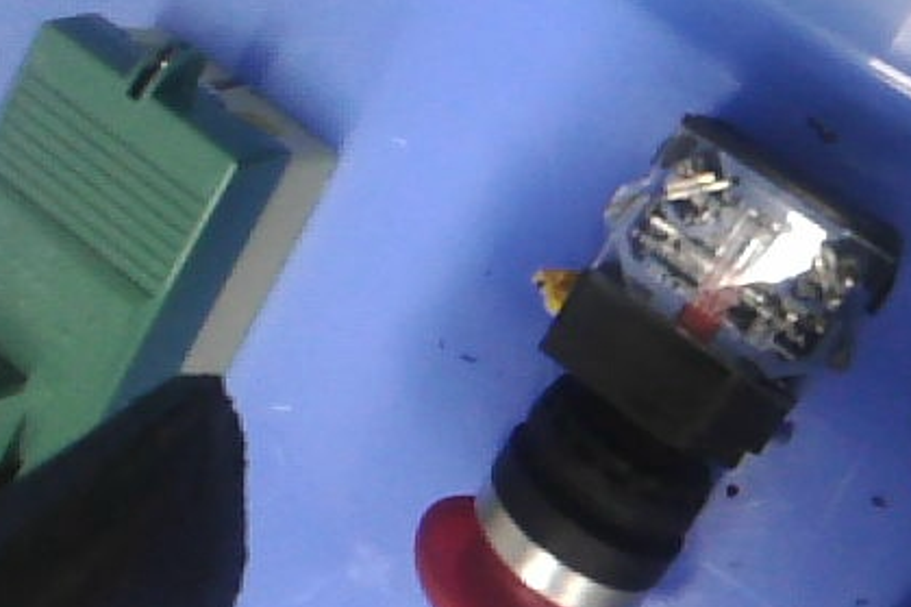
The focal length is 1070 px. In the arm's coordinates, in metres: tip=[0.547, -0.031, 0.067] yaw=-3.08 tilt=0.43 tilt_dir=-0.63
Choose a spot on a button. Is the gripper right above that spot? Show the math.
Button: at (646, 423)
Going straight down, the gripper lands at: (626, 447)
Error right in the picture: about 0.003 m
Error up in the picture: about 0.004 m
Picture right, in the arm's axes = (cos(yaw), sin(yaw)) = (cos(-3.08), sin(-3.08)) = (-0.998, -0.062)
Picture up, in the arm's axes = (-sin(yaw), cos(yaw)) = (0.062, -0.998)
Move = error right * picture right + error up * picture up = 0.003 * (-0.998, -0.062) + 0.004 * (0.062, -0.998) = (-0.003, -0.004) m
Goal = tip + move = (0.547, -0.031) + (-0.003, -0.004) = (0.544, -0.035) m
Length of the move = sqrt((-0.003)^2 + (-0.004)^2) = 0.005 m
Lined up (within 0.02 m)? 0.005 < 0.02, so yes
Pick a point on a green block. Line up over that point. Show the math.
Green block: at (92, 242)
Going straight down, the gripper lands at: (626, 447)
Error right in the picture: about -0.079 m
Error up in the picture: about 0.020 m
Picture right, in the arm's axes = (cos(yaw), sin(yaw)) = (cos(-3.08), sin(-3.08)) = (-0.998, -0.062)
Picture up, in the arm's axes = (-sin(yaw), cos(yaw)) = (0.062, -0.998)
Move = error right * picture right + error up * picture up = -0.079 * (-0.998, -0.062) + 0.020 * (0.062, -0.998) = (0.080, -0.015) m
Goal = tip + move = (0.547, -0.031) + (0.080, -0.015) = (0.627, -0.046) m
Length of the move = sqrt(0.080^2 + (-0.015)^2) = 0.081 m
Lined up before moving (within 0.02 m)? 0.081 >= 0.02, so no
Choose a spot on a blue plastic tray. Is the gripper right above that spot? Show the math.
Blue plastic tray: at (431, 3)
Going straight down, the gripper lands at: (626, 447)
Error right in the picture: about -0.042 m
Error up in the picture: about 0.058 m
Picture right, in the arm's axes = (cos(yaw), sin(yaw)) = (cos(-3.08), sin(-3.08)) = (-0.998, -0.062)
Picture up, in the arm's axes = (-sin(yaw), cos(yaw)) = (0.062, -0.998)
Move = error right * picture right + error up * picture up = -0.042 * (-0.998, -0.062) + 0.058 * (0.062, -0.998) = (0.046, -0.055) m
Goal = tip + move = (0.547, -0.031) + (0.046, -0.055) = (0.593, -0.086) m
Length of the move = sqrt(0.046^2 + (-0.055)^2) = 0.072 m
Lined up (within 0.02 m)? 0.072 >= 0.02, so no
